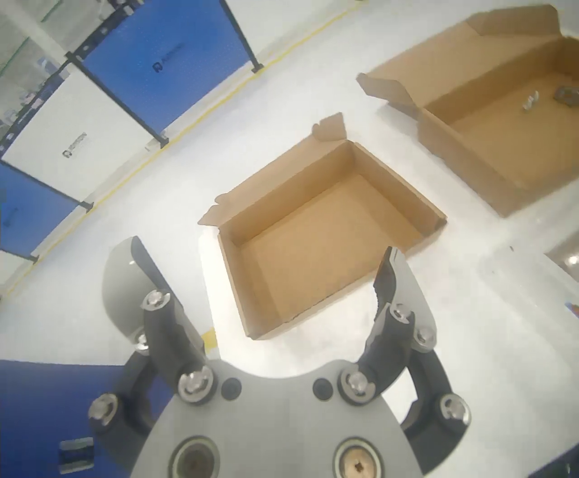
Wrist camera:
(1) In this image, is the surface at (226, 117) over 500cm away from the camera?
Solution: no
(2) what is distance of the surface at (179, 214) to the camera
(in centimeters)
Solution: 200.4cm
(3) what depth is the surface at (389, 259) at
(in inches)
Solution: 4.1in
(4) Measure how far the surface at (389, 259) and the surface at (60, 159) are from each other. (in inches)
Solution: 153.2in
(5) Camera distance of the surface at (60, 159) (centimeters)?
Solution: 255.3cm
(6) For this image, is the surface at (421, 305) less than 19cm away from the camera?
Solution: yes
